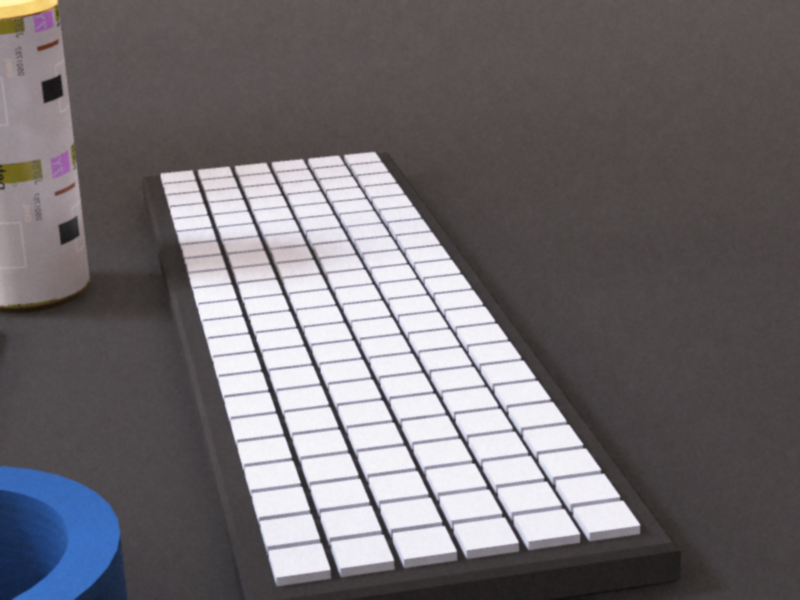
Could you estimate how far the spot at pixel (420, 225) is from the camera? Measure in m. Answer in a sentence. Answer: It's roughly 0.792 m from the lens.
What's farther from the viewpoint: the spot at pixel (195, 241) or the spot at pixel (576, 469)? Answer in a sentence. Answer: The spot at pixel (195, 241) is further.
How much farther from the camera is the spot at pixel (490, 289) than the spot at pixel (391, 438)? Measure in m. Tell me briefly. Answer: 0.173 m farther.
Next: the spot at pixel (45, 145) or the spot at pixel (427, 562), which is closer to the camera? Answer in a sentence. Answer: The spot at pixel (427, 562) is nearer.
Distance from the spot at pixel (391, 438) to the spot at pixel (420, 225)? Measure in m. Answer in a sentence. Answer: It comes to 0.220 m.
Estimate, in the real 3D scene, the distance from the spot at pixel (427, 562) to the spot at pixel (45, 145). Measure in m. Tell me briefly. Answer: Around 0.306 m.
